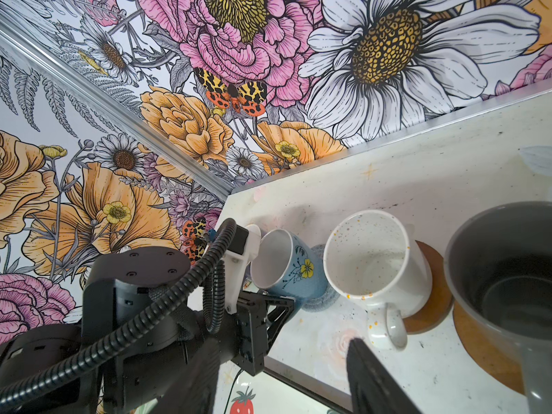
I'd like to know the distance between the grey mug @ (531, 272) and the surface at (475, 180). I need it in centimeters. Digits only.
13
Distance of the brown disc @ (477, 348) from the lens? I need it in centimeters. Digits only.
20
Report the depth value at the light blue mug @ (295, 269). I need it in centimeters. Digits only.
29
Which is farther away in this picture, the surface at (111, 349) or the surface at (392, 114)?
surface at (392, 114)
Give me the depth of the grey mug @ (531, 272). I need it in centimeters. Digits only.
19
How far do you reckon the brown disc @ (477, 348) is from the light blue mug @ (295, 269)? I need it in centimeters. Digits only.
19
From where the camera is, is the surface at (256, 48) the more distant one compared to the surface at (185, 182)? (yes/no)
No
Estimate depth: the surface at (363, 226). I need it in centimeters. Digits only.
26
